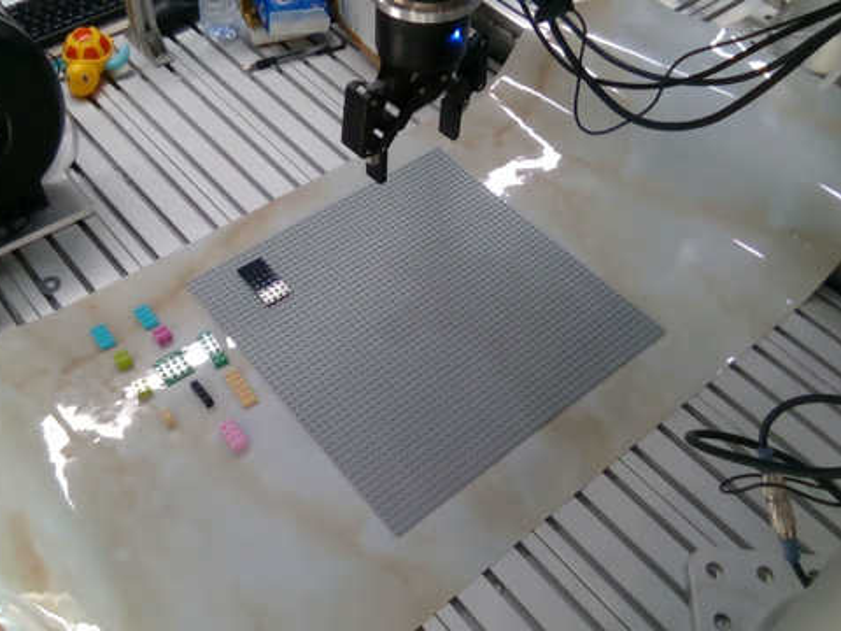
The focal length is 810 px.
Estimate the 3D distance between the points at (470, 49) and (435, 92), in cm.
4.9
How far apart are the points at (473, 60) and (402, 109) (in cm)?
9.1
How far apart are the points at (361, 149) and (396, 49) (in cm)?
8.6
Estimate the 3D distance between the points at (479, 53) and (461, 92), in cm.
3.6
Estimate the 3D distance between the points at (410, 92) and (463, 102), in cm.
8.2
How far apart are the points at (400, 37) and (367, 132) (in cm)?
8.0
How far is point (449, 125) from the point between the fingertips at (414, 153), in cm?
4.4
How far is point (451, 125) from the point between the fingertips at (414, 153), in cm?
4.4
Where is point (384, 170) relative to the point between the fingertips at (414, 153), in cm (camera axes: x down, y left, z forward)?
2.2, 2.7, -3.4
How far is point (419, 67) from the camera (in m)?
0.628
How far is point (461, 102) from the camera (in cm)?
72.4
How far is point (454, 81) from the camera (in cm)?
68.9
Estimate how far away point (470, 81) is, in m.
0.727
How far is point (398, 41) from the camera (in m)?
0.616
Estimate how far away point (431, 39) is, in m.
0.610
